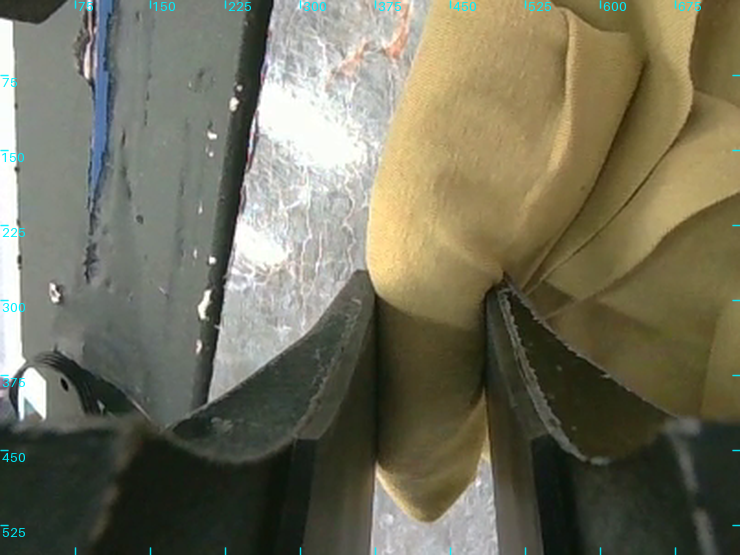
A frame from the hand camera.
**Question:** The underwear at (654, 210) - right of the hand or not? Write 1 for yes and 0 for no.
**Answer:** 1

